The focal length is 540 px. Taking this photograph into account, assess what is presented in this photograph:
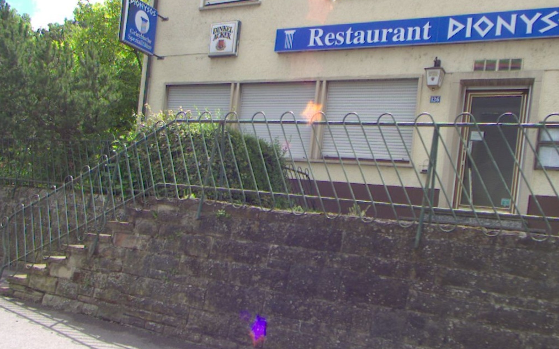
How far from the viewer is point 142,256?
6.04m

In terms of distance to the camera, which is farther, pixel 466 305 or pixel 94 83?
pixel 94 83

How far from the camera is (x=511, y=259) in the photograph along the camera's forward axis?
4.36 meters

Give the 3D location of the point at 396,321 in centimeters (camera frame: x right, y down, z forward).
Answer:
(100, 122, 458)

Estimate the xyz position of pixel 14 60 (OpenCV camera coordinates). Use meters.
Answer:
(-4.18, -1.71, 8.68)

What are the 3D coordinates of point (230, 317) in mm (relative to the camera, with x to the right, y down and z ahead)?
(-493, 1385, 5342)

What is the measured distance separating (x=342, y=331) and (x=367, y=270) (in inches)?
22.7

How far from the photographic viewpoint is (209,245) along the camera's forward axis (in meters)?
5.66

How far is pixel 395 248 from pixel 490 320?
0.97 metres

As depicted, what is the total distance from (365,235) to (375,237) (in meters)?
0.09

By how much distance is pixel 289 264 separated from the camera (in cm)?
523

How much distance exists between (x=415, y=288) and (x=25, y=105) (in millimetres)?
7183

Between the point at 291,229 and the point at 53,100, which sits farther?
the point at 53,100

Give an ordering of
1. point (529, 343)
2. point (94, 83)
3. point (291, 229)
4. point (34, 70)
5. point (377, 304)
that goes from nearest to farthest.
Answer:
point (529, 343)
point (377, 304)
point (291, 229)
point (94, 83)
point (34, 70)

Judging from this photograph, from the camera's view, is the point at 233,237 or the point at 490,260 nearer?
the point at 490,260

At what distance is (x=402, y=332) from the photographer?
4.52 metres

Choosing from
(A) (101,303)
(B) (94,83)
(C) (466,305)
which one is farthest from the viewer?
(B) (94,83)

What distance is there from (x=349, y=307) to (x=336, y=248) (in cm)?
54

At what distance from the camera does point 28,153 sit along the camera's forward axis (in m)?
9.95

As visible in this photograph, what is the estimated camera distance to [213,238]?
568 centimetres

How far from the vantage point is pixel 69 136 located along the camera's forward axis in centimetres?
944

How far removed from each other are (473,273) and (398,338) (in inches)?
31.6

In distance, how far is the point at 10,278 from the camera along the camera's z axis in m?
6.81
